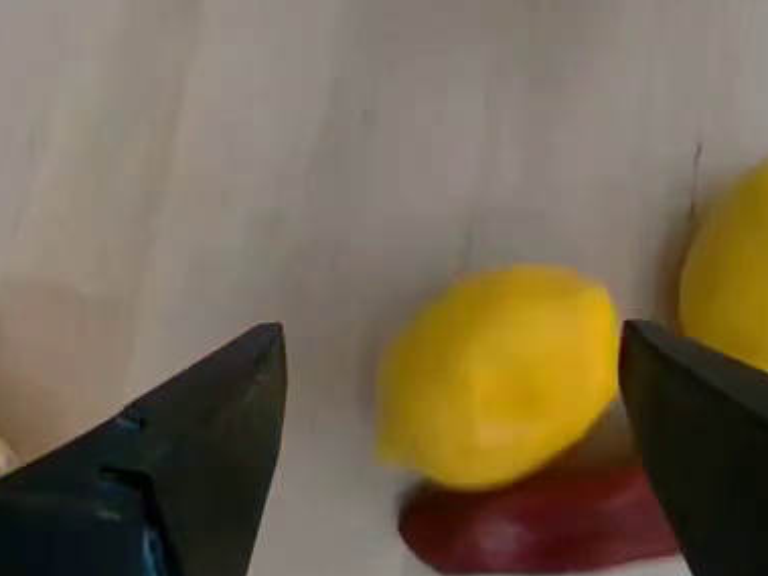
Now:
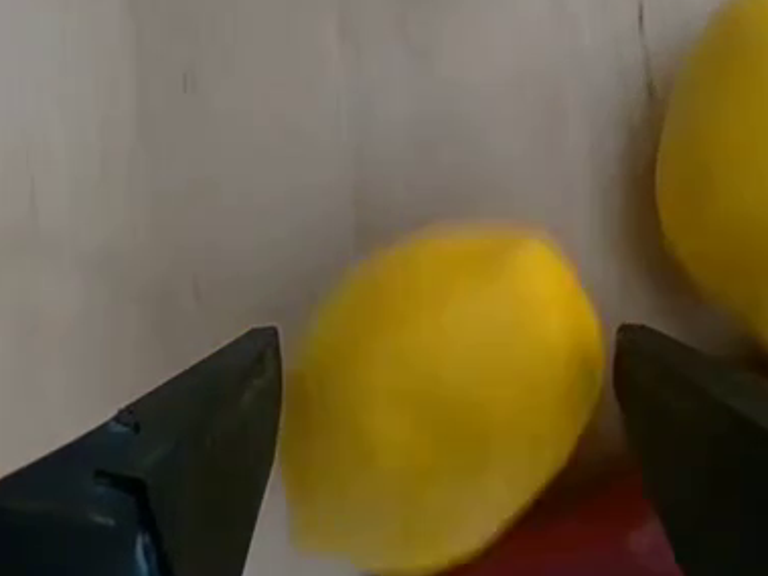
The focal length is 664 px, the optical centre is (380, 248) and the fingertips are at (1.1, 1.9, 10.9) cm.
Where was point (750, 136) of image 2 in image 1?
[751, 259]
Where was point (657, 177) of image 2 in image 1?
[682, 274]
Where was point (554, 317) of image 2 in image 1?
[596, 341]
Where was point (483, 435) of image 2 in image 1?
[529, 408]
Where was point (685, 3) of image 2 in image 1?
[739, 148]
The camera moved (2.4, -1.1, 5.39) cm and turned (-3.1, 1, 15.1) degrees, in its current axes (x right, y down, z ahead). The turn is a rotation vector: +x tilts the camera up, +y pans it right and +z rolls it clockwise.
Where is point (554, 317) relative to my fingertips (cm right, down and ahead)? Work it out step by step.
Match in image 1: (596, 341)
Lens distortion: small
With the camera's turn undone = (596, 341) rotated by (3.1, -1, -15.1) degrees = (594, 247)
Shift in y = 247 − 317 = -70 px
Pixels from centre = 247 − 248 = -1 px
Depth = (focal length × move down − pixels from centre × move ahead) / shift = (664 × (-1.1) − (-1) × 5.39) / (-70) = (-730.4 − (-5.39)) / (-70) = -725.01 / (-70) = 10.4 cm
Right of the camera = (x − centre x) × depth / focal length = (554 − 380) × 10.4 / 664 = 2.7 cm
Down from the camera = (y − centre y) × depth / focal length = (317 − 248) × 10.4 / 664 = 1.1 cm
Offset = (right, down, depth) − fingertips = (2.7, 1.1, 10.4) − (1.1, 1.9, 10.9) = (1.6, -0.8, -0.5) cm
Between the fingers? yes
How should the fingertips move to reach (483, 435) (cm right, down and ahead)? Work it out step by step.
Match in image 1: (529, 408)
Lens distortion: small
With the camera's turn undone = (529, 408) rotated by (3.1, -1, -15.1) degrees = (547, 328)
Shift in y = 328 − 435 = -107 px
Pixels from centre = 328 − 248 = 80 px
Depth = (focal length × move down − pixels from centre × move ahead) / shift = (664 × (-1.1) − 80 × 5.39) / (-107) = (-730.4 − 431.2) / (-107) = -1161.6 / (-107) = 10.9 cm
Right of the camera = (x − centre x) × depth / focal length = (483 − 380) × 10.9 / 664 = 1.7 cm
Down from the camera = (y − centre y) × depth / focal length = (435 − 248) × 10.9 / 664 = 3.1 cm
Offset = (right, down, depth) − fingertips = (1.7, 3.1, 10.9) − (1.1, 1.9, 10.9) = (0.6, 1.2, 0.0) cm
Between the fingers? maybe
